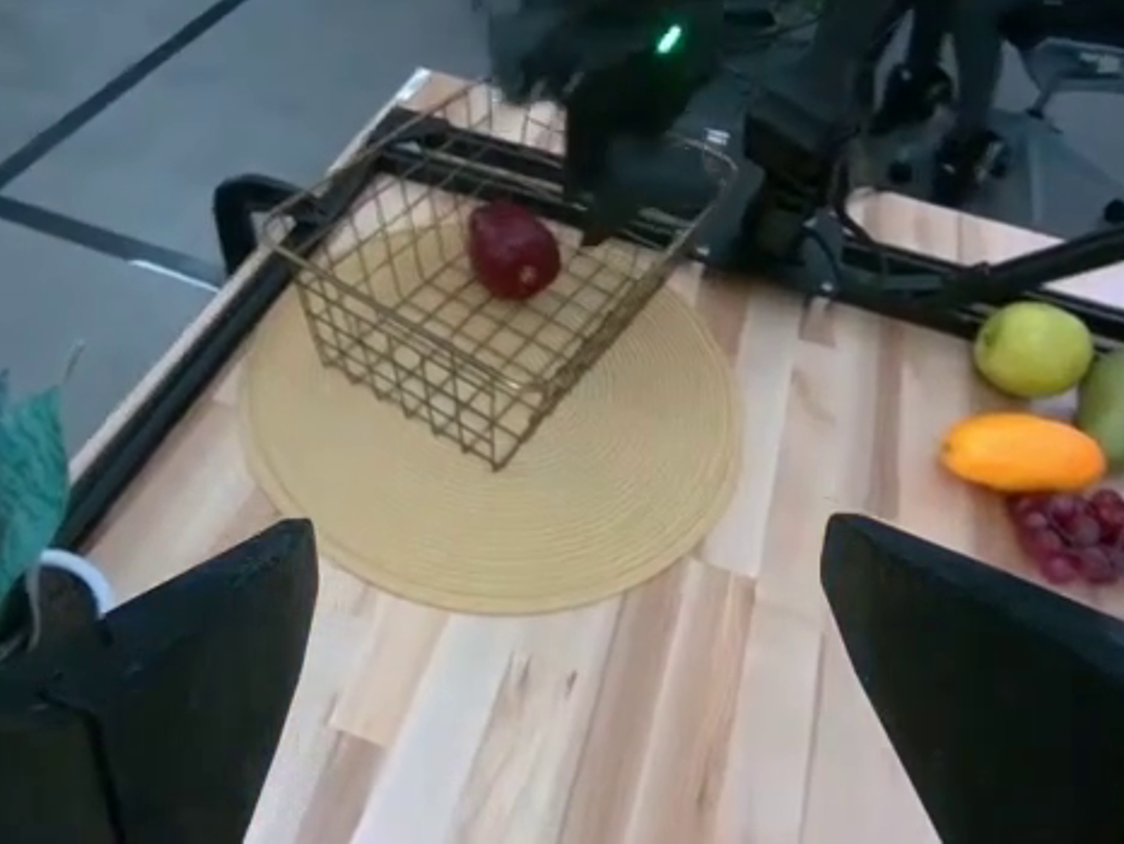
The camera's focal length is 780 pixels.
With the gripper opened to 4 cm, will the apple fit between the fingers?
no

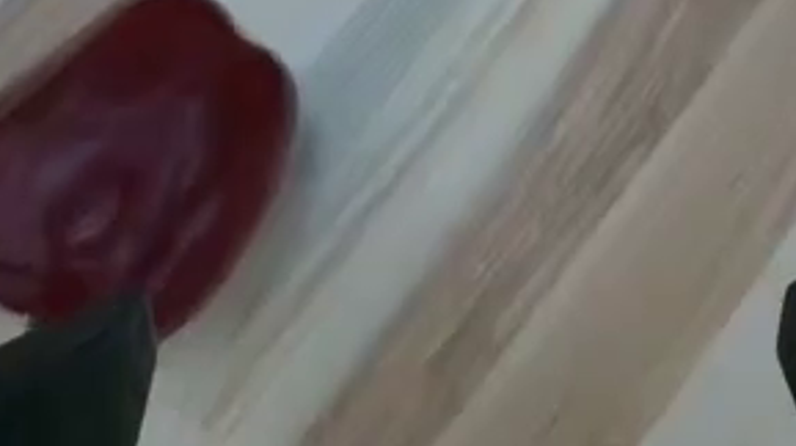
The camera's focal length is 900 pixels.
With the gripper opened to 10 cm, will the dark red fruit fit between the fingers?
yes

